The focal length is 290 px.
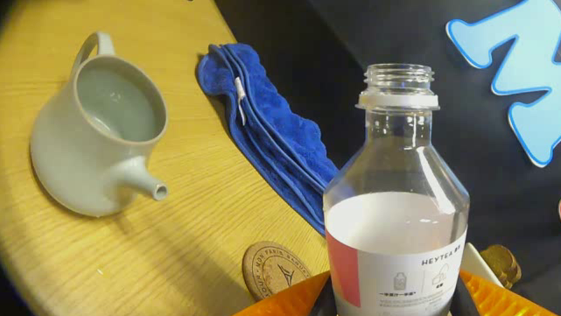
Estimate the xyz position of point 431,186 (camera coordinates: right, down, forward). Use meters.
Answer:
(0.050, 0.012, 0.084)

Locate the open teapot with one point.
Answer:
(93, 136)

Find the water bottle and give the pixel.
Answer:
(396, 241)

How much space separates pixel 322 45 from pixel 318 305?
50.6 cm

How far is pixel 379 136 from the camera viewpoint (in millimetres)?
96

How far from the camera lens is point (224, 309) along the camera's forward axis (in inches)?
6.97

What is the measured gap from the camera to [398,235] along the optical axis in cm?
8.2

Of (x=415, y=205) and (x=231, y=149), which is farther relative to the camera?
(x=231, y=149)

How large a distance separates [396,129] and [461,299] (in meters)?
0.087

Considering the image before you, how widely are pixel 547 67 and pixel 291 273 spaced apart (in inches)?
23.32

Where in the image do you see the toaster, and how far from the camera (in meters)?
(501, 263), 0.329 meters

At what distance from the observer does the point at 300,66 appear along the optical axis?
0.522 m

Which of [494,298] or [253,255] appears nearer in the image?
[494,298]

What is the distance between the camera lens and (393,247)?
0.082m

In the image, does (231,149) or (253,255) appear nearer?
(253,255)

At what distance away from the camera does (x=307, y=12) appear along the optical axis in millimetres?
500

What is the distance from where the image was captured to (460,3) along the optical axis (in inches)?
15.06

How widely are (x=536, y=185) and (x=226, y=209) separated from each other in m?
0.550

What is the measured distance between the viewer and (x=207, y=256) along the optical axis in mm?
208

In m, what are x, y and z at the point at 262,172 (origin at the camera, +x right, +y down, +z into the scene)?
(-0.022, 0.019, 0.352)

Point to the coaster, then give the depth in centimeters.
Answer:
(272,270), 23.4 centimeters

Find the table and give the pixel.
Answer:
[119,267]
